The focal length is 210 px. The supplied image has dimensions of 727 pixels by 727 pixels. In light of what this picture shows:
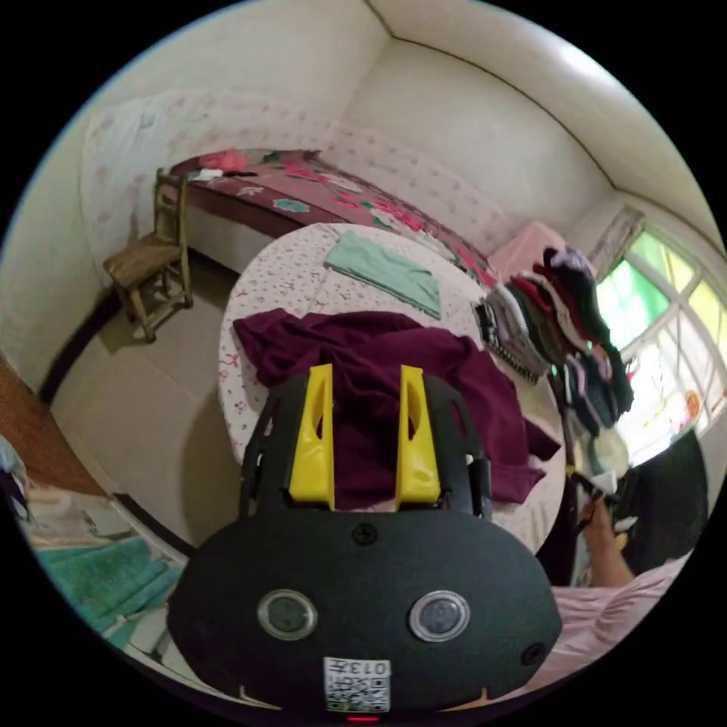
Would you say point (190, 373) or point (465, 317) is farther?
point (190, 373)

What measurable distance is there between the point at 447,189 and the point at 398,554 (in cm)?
270.2

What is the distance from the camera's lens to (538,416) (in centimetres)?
58.4

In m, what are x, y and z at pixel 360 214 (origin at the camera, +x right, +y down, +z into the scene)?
(-0.033, -0.868, 1.021)

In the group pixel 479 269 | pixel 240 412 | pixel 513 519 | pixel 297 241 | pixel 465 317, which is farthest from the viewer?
pixel 479 269

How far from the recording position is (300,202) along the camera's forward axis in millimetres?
824

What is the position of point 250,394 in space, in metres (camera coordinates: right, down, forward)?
(-0.156, 0.035, 0.263)

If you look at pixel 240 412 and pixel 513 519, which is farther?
pixel 513 519

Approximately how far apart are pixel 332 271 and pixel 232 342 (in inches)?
11.65

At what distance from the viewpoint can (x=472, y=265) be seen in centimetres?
147.3

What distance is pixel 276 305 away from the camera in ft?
1.169

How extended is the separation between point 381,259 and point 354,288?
19.0 cm

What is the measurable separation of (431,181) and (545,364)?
7.384 ft

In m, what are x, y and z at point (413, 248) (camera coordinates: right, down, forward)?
(0.205, -0.519, 0.820)

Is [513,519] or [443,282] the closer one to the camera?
[513,519]

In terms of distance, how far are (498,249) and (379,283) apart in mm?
2356

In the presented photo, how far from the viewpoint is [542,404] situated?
642mm

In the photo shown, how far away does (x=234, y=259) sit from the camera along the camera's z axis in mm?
986

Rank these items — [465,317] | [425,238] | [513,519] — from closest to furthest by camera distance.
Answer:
[513,519] → [465,317] → [425,238]

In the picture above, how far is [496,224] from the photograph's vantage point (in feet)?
5.804

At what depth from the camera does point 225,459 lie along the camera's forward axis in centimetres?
75.0

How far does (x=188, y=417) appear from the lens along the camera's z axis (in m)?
0.753

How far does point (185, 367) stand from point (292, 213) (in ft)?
2.936
